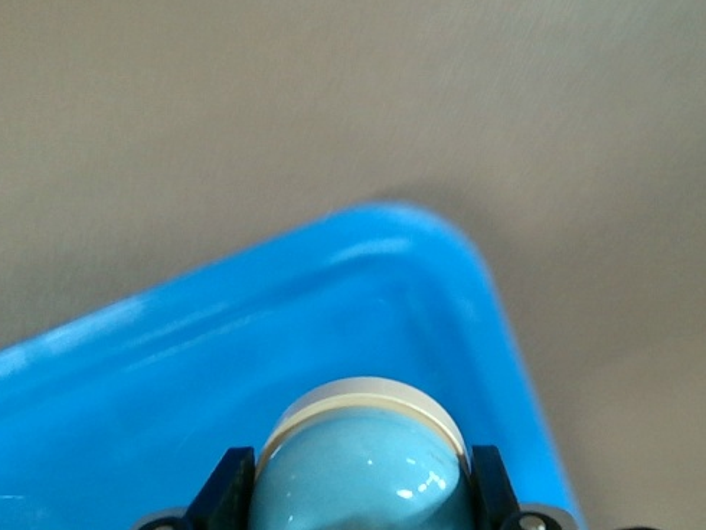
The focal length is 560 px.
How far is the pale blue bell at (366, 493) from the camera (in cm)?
13.8
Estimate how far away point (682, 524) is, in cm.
23.0
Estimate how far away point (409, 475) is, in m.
0.13
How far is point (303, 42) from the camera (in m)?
0.19
